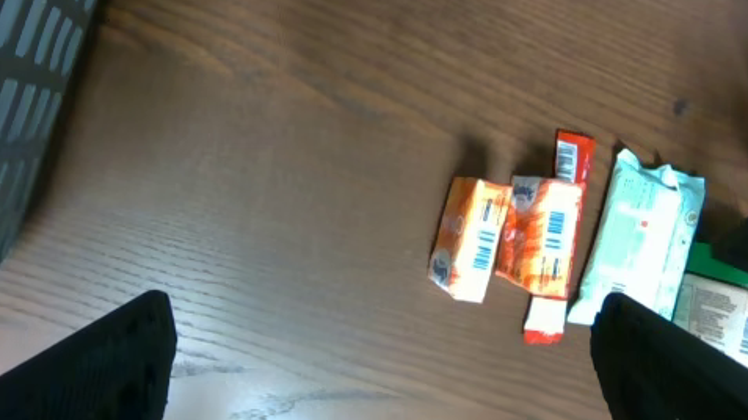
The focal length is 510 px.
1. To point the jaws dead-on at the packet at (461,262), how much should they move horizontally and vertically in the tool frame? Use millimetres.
50 mm to the right; 132 mm down
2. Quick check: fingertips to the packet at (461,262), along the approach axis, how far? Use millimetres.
177 mm
